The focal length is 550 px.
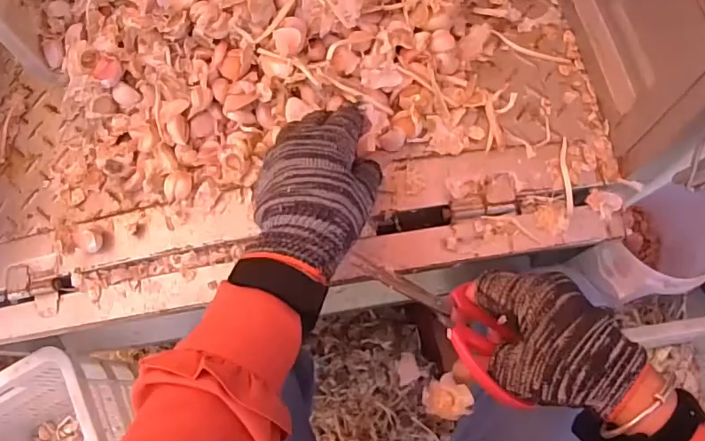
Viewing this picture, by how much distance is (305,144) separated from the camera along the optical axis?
1.227 ft

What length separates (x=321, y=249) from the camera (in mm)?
360

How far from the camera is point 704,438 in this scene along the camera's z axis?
0.274 metres

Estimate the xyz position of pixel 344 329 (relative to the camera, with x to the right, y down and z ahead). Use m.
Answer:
(-0.013, 0.173, 0.855)

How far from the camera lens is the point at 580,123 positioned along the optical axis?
19.41 inches

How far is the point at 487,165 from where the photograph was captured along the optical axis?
48.4cm

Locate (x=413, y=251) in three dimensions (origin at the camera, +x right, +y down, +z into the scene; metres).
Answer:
(0.053, 0.027, 0.474)

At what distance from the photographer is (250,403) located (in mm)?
284

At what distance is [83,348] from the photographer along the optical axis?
691mm

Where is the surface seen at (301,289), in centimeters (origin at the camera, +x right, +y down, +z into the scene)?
(-3.3, 4.4, 34.7)

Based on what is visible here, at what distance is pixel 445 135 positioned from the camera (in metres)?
0.483

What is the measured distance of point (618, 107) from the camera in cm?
47.0
